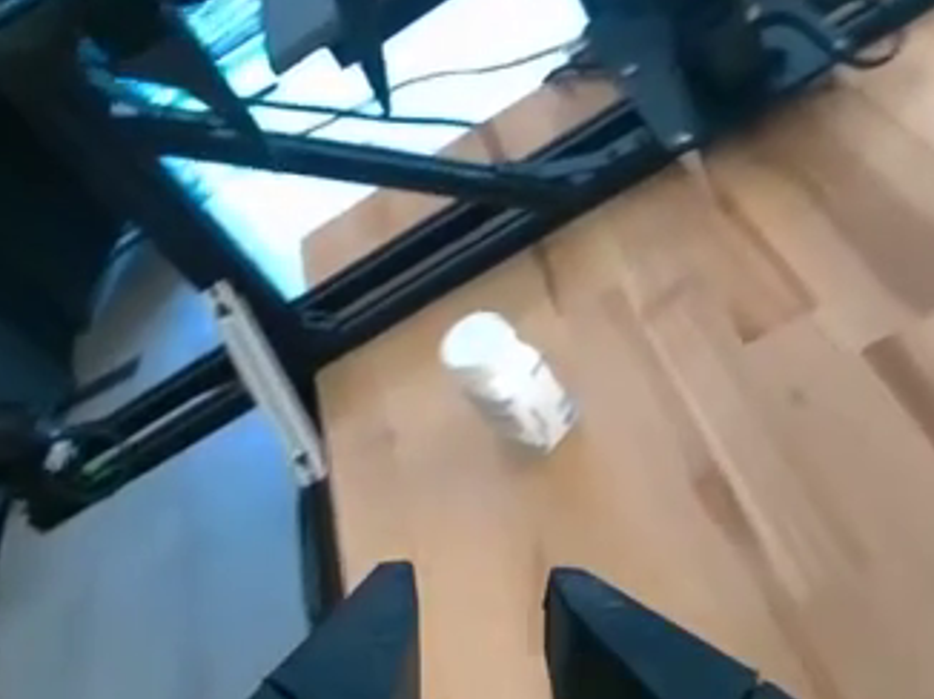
### Determine the physical width of the white bottle near [508, 379].
around 4.4 centimeters

### In this picture, how far from the camera is the white bottle near [508, 379]?
around 50.8 centimeters

### What's the end-to-end length of the white bottle near [508, 379]?
around 9.2 centimeters

